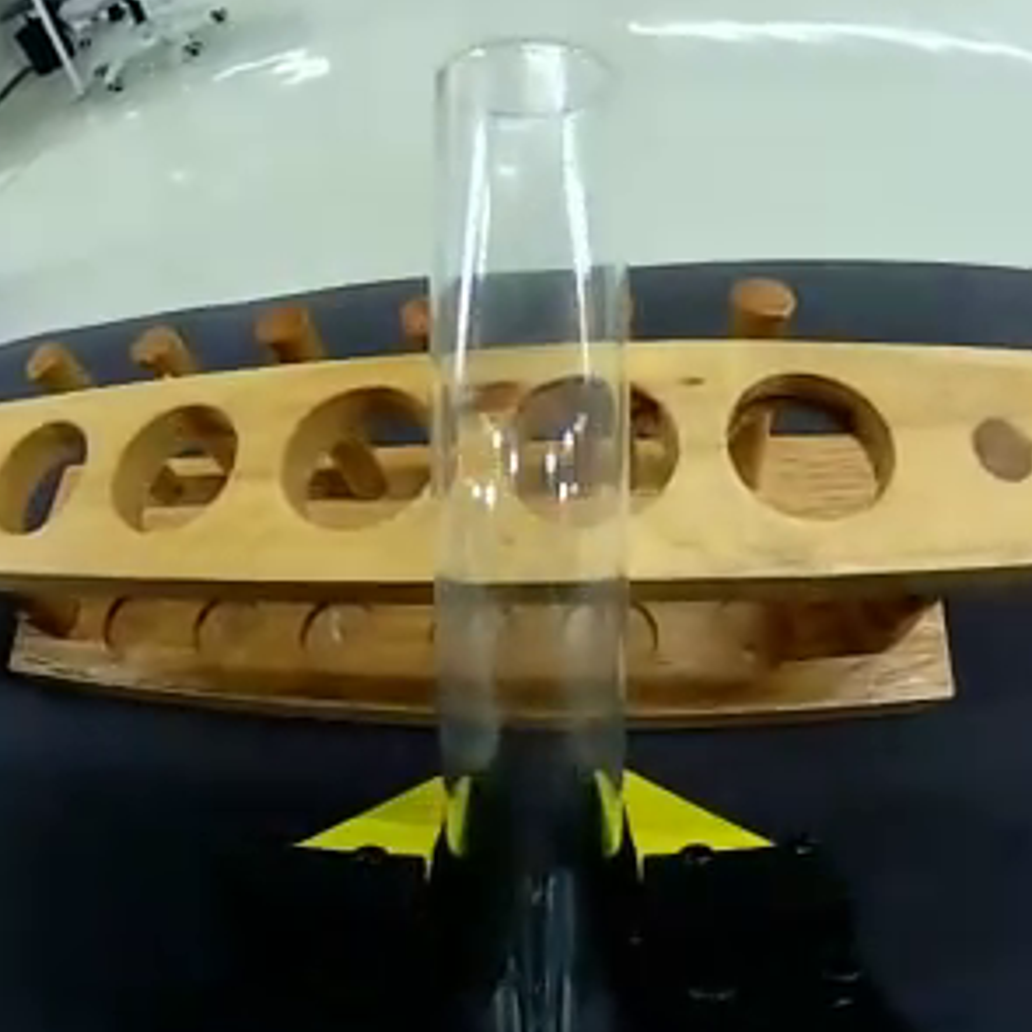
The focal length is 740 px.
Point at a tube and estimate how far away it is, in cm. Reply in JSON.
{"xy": [526, 295], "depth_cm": 8.4}
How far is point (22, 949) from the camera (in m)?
0.133
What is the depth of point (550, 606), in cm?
8.1
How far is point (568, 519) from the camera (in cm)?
8.0
